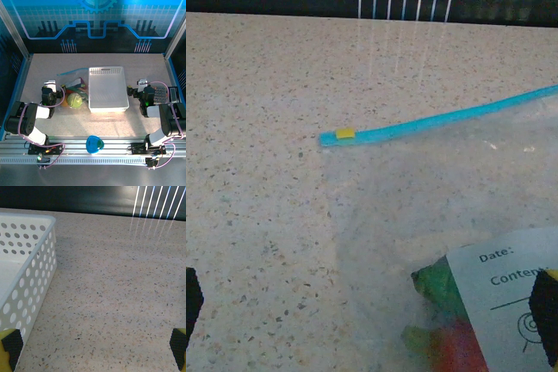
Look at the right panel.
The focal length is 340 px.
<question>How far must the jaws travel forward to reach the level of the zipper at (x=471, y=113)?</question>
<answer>That'd be 21 centimetres.</answer>
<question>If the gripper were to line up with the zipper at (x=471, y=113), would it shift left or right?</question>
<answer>Going by the photo, right.</answer>
